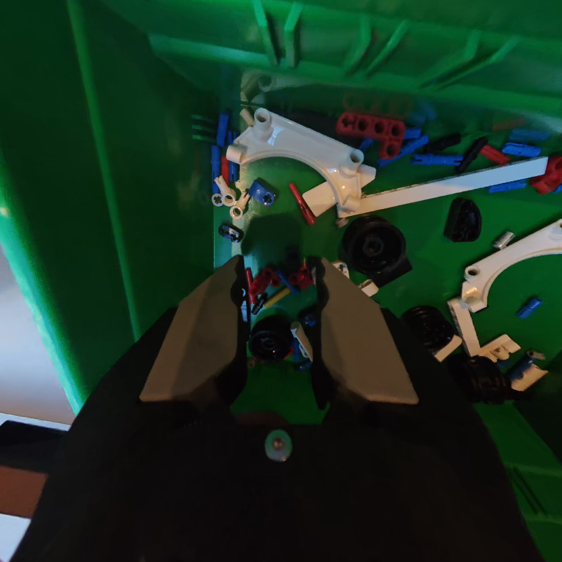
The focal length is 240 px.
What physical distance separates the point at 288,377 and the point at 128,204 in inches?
6.67

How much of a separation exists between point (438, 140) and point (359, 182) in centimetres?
4.3

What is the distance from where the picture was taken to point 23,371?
9.11 inches

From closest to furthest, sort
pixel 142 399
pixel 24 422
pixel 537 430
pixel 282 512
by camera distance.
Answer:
pixel 282 512 < pixel 142 399 < pixel 537 430 < pixel 24 422

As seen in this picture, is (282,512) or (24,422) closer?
(282,512)

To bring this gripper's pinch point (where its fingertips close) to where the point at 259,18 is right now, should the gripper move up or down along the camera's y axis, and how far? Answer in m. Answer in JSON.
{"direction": "up", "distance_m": 0.043}

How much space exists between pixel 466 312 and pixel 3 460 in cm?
45.1

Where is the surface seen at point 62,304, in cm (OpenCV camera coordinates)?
(-5.9, 0.6, 6.3)

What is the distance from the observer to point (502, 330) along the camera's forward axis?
17.1 centimetres

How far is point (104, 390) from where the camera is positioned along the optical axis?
64 millimetres

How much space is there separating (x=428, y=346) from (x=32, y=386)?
0.370 metres

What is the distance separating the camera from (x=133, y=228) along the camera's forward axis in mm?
82

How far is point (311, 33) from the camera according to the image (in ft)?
0.189

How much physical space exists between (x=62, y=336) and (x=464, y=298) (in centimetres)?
19.8

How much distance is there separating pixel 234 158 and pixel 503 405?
282 mm

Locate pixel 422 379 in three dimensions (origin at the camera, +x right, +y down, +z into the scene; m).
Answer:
(0.040, 0.028, 0.067)

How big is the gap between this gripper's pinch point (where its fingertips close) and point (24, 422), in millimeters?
536

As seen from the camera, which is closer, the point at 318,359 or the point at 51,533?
the point at 51,533

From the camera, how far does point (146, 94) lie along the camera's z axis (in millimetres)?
76

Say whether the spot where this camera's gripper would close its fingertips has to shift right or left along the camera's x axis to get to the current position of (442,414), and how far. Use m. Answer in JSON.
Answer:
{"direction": "right", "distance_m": 0.041}

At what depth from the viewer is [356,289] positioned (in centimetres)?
10.3

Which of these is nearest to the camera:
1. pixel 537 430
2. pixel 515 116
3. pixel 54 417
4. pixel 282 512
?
pixel 282 512

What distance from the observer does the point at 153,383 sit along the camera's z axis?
0.066 m

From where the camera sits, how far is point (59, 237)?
59 mm

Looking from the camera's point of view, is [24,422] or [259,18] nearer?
[259,18]

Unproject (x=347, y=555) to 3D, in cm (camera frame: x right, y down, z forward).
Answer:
(1.0, 4.3, 3.7)

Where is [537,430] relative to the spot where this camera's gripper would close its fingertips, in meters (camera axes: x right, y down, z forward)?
(0.200, 0.131, 0.031)
